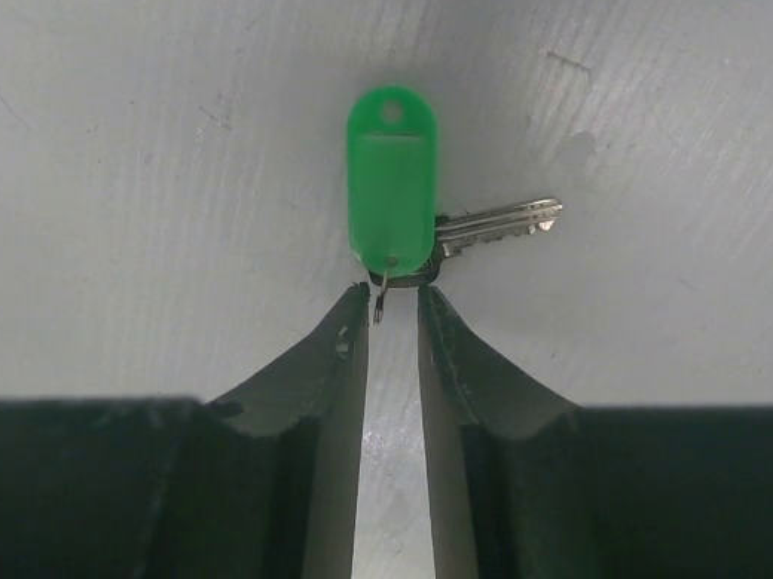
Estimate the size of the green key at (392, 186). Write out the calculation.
Actual size ≈ 4.8 cm
Endpoints: (392, 86), (392, 276)
Apparent size = 276 - 86 = 190 px
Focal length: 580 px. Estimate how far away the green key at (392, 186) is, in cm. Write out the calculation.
Distance = focal length · actual size / apparent size = 580 · 4.8 / 190 = 14.7 cm
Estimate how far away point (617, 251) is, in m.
0.149
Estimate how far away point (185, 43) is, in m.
0.142
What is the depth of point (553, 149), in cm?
14.1
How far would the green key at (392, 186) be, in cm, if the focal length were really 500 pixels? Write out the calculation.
Distance = focal length · actual size / apparent size = 500 · 4.8 / 190 = 12.6 cm
